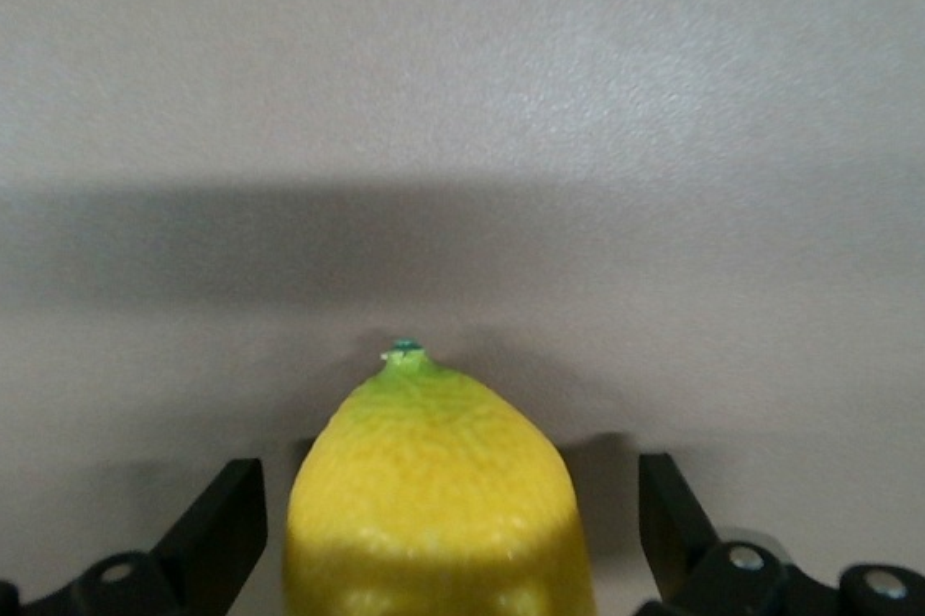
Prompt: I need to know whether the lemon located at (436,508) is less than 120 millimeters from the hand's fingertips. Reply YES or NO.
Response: YES

